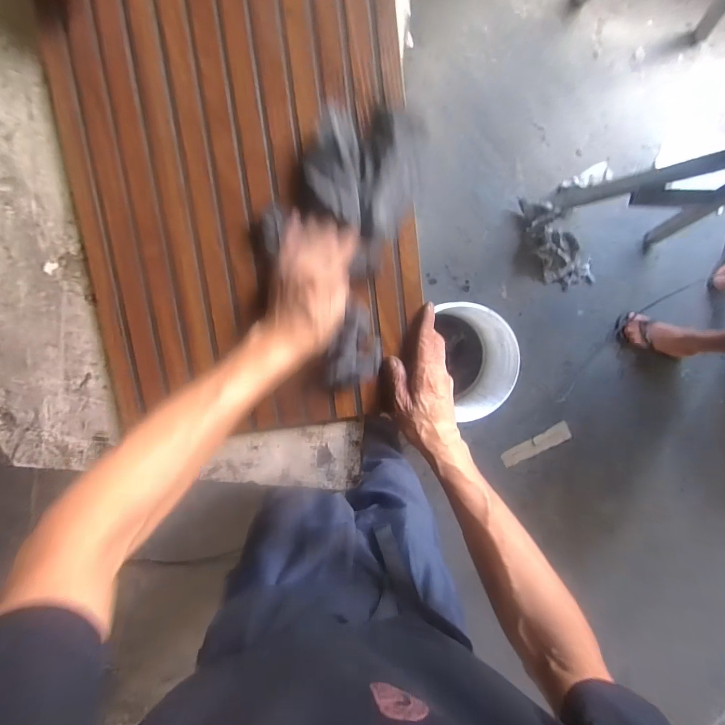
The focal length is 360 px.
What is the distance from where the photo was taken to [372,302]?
426mm

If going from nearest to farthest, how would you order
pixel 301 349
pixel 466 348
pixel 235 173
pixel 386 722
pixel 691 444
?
pixel 386 722 → pixel 301 349 → pixel 235 173 → pixel 466 348 → pixel 691 444

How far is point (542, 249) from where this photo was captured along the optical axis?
1.22 m

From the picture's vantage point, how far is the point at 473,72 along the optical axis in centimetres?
121.3

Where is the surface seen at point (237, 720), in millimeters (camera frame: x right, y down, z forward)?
(-68, 196, 188)

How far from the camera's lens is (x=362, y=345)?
41.9cm

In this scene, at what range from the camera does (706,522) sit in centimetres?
131.4

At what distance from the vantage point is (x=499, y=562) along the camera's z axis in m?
0.36

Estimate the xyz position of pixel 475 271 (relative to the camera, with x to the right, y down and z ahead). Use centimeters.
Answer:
(38.4, -30.6, 123.9)

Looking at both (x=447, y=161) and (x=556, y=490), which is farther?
(x=556, y=490)

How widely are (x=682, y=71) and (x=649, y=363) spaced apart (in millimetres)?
925

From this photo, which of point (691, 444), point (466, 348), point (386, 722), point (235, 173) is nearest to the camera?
point (386, 722)

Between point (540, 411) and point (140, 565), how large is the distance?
4.886 feet

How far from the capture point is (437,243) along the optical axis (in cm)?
121.5

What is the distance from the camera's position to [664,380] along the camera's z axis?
126.2 centimetres

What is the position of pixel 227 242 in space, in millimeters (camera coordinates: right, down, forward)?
(-154, -136, 415)

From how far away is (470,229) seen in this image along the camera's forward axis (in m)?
1.22

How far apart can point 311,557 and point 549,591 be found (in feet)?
1.07

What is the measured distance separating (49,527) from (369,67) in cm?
51.1

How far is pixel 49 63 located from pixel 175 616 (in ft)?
4.67

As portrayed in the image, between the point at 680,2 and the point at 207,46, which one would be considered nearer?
the point at 207,46

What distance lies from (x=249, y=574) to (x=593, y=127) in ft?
5.15

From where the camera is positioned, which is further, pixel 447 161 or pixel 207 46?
pixel 447 161
